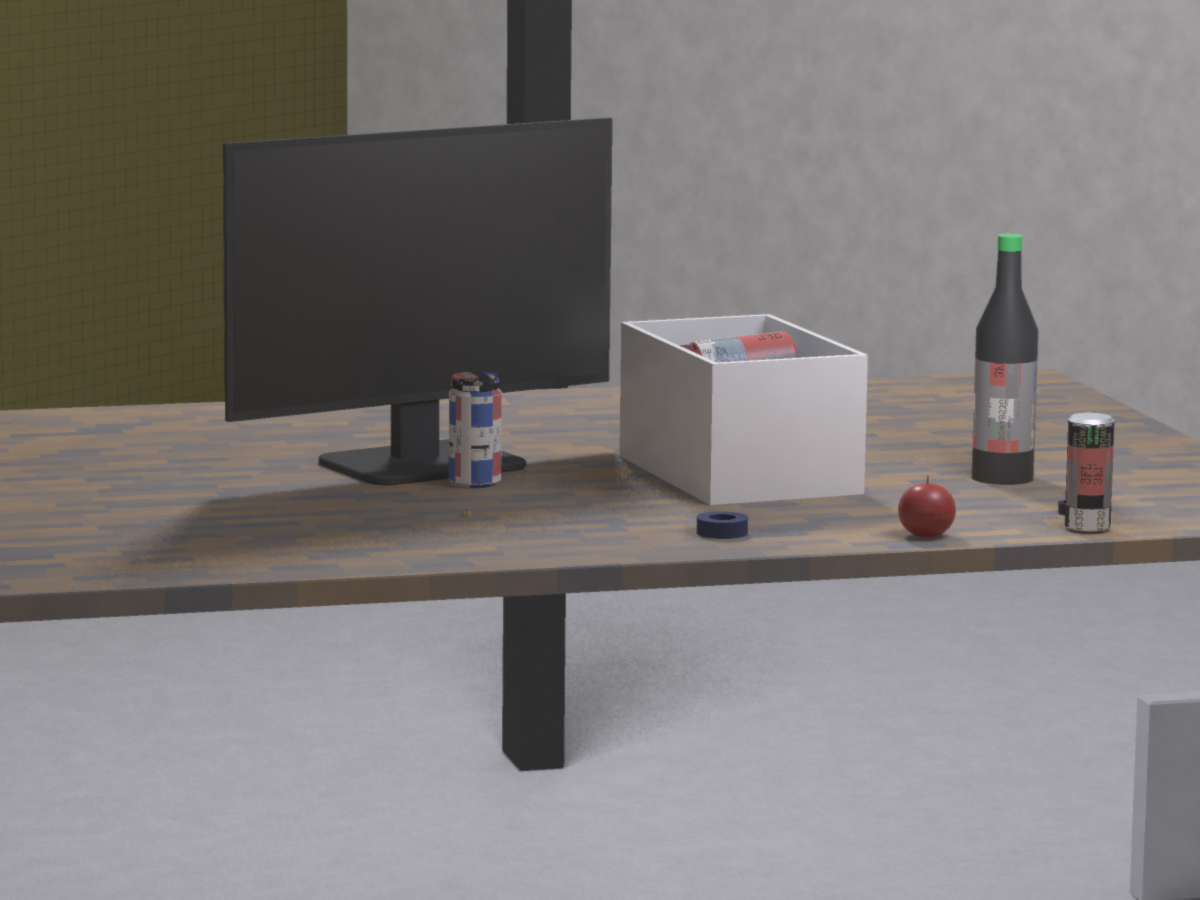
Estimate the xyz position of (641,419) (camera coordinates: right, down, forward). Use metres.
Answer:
(0.051, -0.038, 5.092)

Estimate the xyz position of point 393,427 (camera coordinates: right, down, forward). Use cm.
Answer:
(-25.5, -2.8, 509.6)

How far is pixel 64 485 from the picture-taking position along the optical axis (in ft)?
16.281

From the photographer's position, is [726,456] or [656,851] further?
[656,851]

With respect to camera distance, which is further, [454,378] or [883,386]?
[883,386]

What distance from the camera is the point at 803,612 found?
310.36 inches

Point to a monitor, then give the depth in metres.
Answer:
(414, 275), 5.041 metres

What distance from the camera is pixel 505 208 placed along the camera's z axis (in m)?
5.094

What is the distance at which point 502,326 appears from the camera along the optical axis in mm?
5122

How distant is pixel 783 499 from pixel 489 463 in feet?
1.170

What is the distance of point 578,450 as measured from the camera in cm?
520.2

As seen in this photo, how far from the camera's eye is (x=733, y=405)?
4.883 m

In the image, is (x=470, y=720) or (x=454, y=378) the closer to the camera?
(x=454, y=378)

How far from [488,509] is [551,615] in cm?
190.1

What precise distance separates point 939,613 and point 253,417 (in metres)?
3.139

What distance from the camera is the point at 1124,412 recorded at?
18.007 feet

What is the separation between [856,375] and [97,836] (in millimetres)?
1958

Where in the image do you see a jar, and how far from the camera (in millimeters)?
(475, 430), 4953 millimeters

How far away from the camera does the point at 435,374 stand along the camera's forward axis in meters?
5.083
